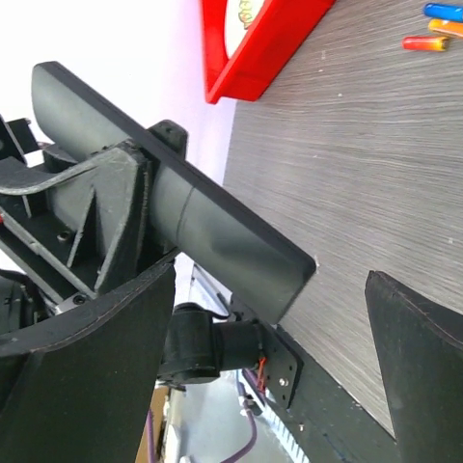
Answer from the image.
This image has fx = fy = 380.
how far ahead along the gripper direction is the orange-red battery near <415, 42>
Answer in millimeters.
~238 millimeters.

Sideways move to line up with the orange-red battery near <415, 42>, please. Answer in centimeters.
11.7 centimeters to the right.

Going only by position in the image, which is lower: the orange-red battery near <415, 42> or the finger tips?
The finger tips.

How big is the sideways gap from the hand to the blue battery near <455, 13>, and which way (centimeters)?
13.6 centimeters to the right.

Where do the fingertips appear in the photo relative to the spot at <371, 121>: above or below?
Below.

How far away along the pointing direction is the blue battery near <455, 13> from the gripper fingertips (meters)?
~0.223 meters.

